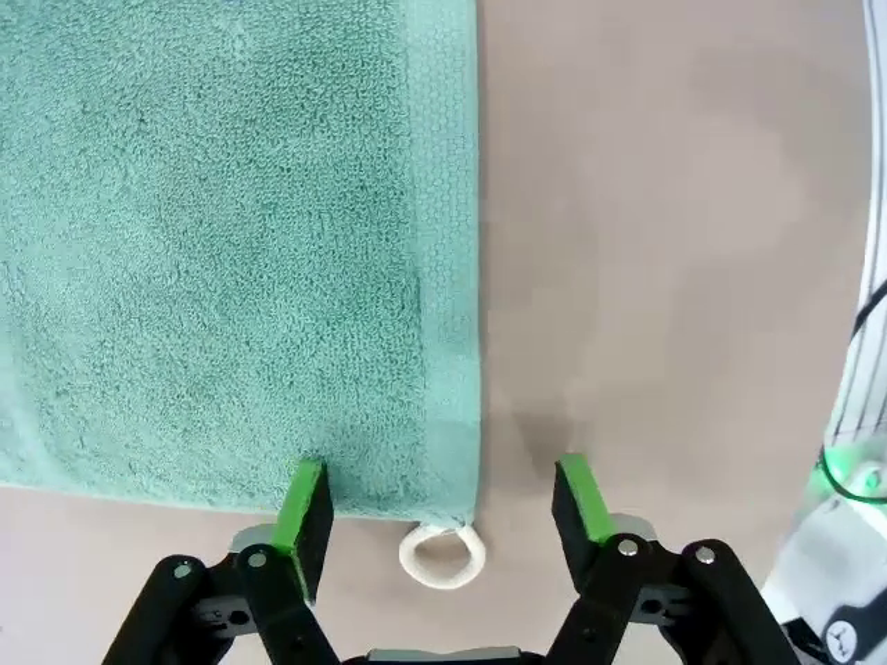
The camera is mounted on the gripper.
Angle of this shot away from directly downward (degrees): 20°
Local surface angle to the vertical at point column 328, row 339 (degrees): 89°
